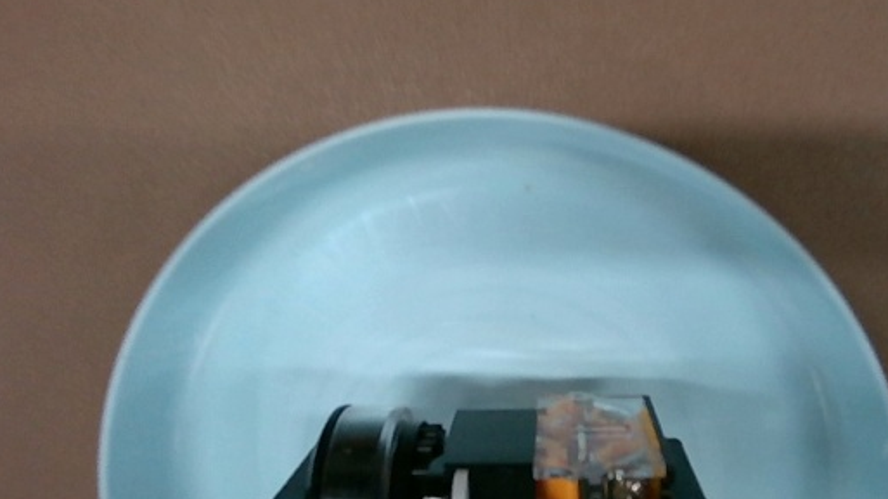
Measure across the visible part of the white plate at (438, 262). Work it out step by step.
True span ≈ 16.1 cm
Opposite edges: (129, 333), (863, 335)
Apparent span = √((863 − 129)² + (335 − 333)²) = 734 px
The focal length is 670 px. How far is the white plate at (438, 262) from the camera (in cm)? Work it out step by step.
Depth = focal length × true span ÷ apparent span = 670 × 16.1 ÷ 734 = 14.7 cm
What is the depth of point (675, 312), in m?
0.15
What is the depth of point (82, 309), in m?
0.17
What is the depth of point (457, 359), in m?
0.16
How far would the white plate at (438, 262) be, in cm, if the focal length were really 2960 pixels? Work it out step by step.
Depth = focal length × true span ÷ apparent span = 2960 × 16.1 ÷ 734 = 64.9 cm
